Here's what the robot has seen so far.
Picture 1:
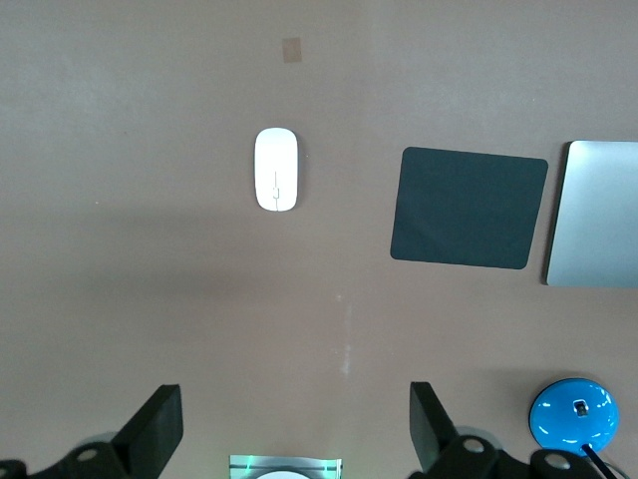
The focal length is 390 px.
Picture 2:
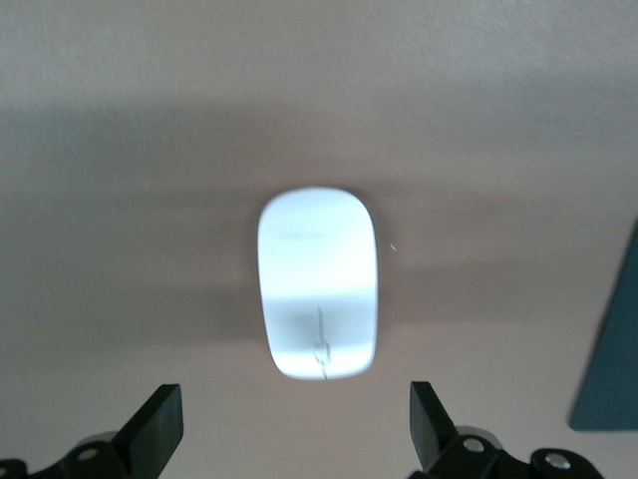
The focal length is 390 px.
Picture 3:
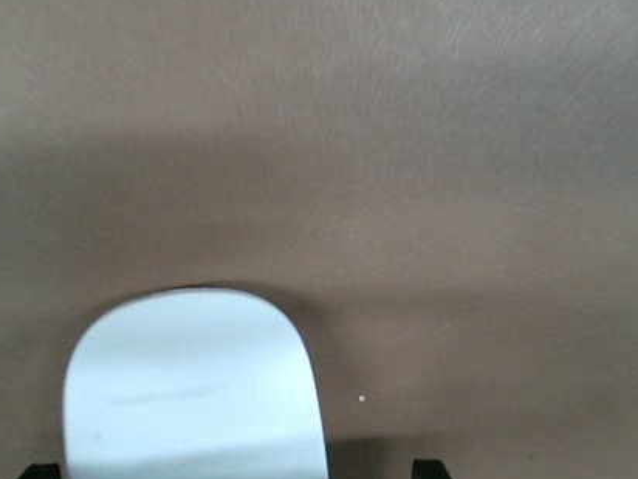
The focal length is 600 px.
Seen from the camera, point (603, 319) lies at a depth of 159 millimeters.
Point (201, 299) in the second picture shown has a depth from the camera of 219 millimeters.
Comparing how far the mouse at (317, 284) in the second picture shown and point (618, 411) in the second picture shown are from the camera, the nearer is the mouse at (317, 284) in the second picture shown.
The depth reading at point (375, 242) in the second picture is 197 millimeters.
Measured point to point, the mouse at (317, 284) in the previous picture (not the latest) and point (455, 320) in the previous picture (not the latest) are 90 millimeters apart.
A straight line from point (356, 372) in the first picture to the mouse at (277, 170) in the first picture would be 345 millimeters long.
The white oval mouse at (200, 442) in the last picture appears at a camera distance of 134 millimeters.
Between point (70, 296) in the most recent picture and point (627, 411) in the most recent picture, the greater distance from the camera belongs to point (627, 411) in the most recent picture.
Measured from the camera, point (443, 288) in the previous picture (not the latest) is 221 millimeters away.
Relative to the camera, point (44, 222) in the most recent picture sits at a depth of 134 millimeters.
